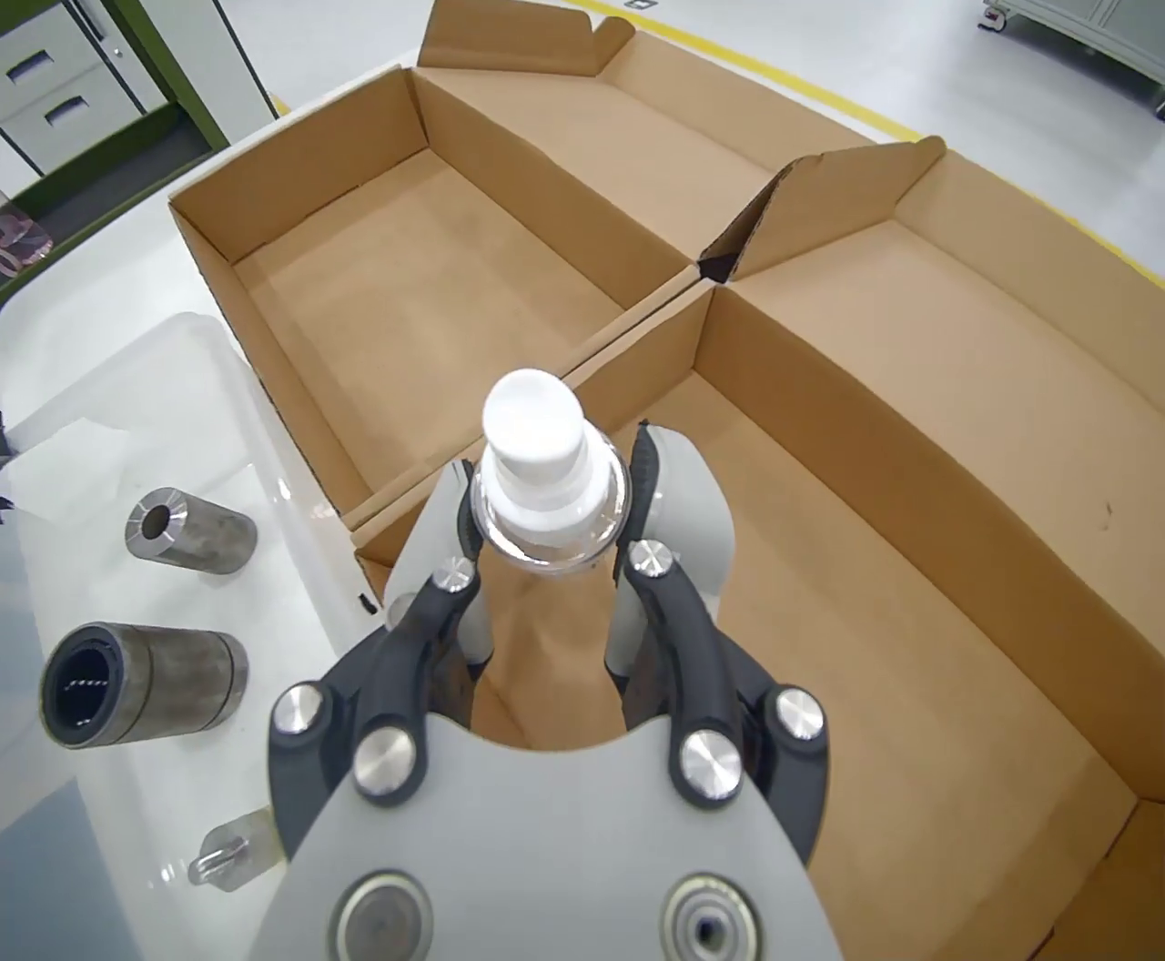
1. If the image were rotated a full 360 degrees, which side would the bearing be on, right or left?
Left.
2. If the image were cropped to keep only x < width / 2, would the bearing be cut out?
No.
